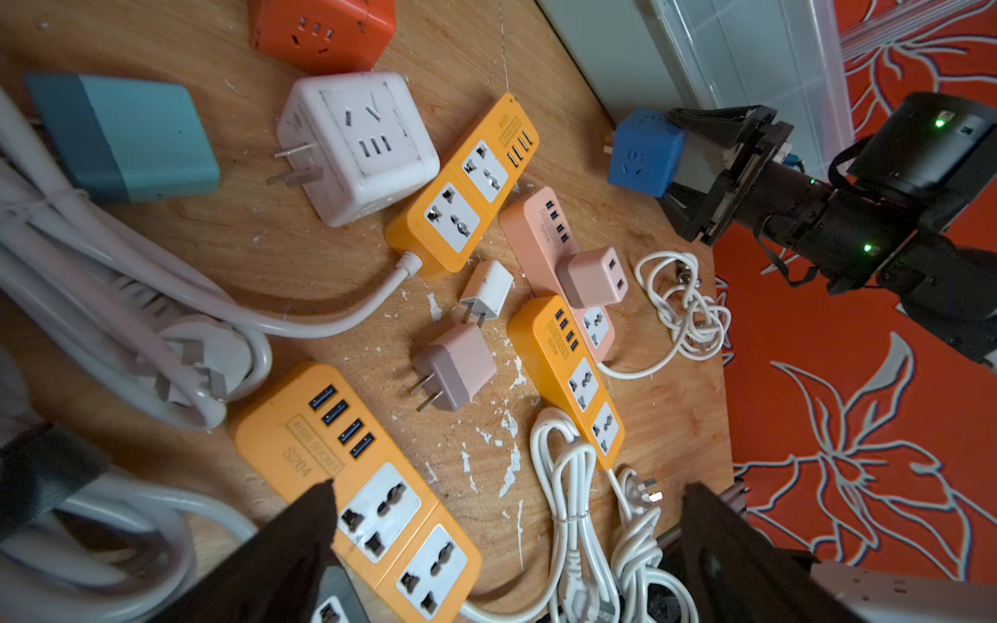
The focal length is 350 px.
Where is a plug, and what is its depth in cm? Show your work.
Position in the image: (455, 364)
Endpoints: (431, 343), (469, 401)
Size in pixels = √((469 − 431)² + (401 − 343)²) = 69 px
Real size ≈ 4.4 cm
Distance from the camera = focal length × real size / size in pixels = 350 × 4.4 / 69 = 22.3 cm
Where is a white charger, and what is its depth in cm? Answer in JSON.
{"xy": [354, 141], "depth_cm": 16.7}
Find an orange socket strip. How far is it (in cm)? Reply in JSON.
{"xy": [309, 435], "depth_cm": 16.4}
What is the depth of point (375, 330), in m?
0.222
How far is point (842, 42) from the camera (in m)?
0.598
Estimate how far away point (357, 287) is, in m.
0.217
